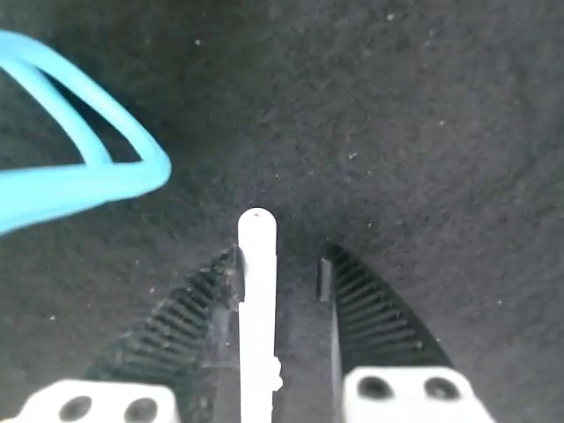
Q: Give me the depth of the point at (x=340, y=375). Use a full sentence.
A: Looking through the camera, the point at (x=340, y=375) is about 3.3 inches away.
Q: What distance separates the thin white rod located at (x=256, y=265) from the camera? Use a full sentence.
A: The camera sees the thin white rod located at (x=256, y=265) at a depth of 5.0 inches.
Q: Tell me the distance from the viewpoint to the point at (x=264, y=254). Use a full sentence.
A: The camera sees the point at (x=264, y=254) at a depth of 4.9 inches.
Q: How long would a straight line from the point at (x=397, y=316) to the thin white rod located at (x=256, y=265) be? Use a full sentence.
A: Going straight from the point at (x=397, y=316) to the thin white rod located at (x=256, y=265) covers 1.8 inches.
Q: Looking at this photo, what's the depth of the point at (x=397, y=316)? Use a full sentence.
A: The distance between the lens and the point at (x=397, y=316) is 3.9 inches.
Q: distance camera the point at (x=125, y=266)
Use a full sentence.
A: Along the camera's viewing axis, the point at (x=125, y=266) is 5.2 inches out.
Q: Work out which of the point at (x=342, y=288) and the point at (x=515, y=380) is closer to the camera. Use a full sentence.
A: Of the point at (x=342, y=288) and the point at (x=515, y=380), nearest the camera position is the point at (x=342, y=288).
